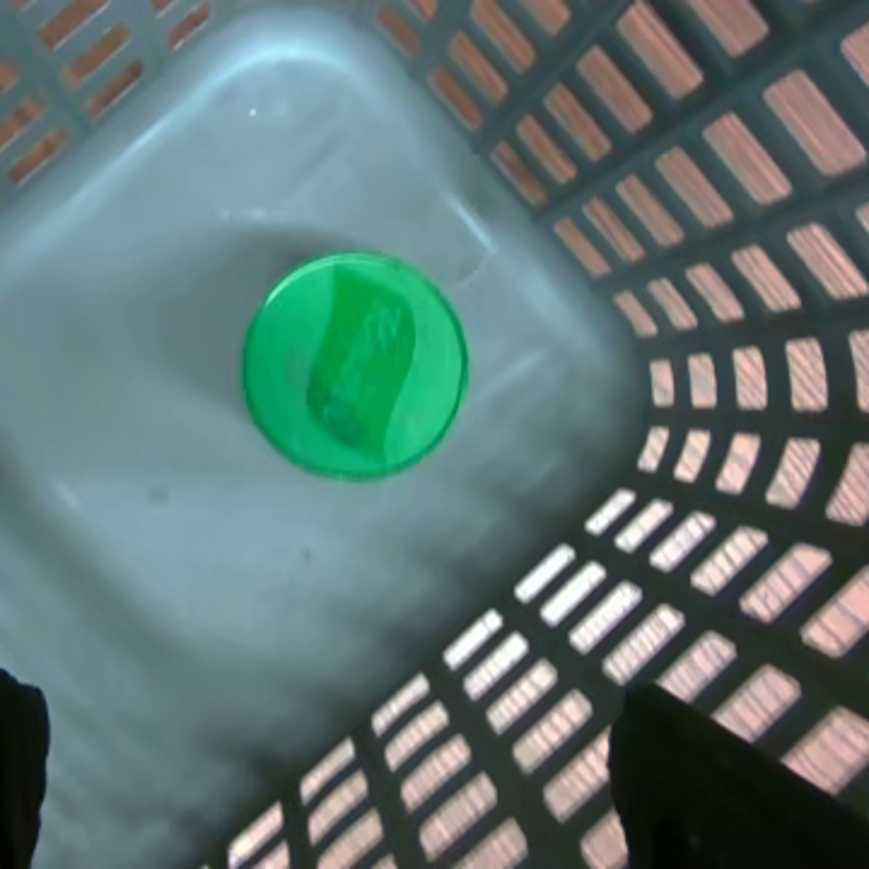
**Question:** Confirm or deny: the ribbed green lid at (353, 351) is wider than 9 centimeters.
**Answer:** No.

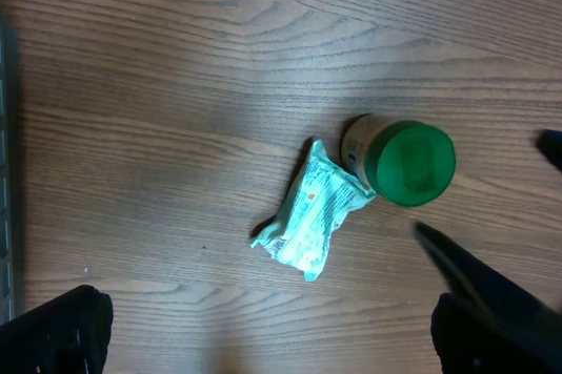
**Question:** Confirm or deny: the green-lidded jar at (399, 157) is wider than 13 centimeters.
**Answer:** No.

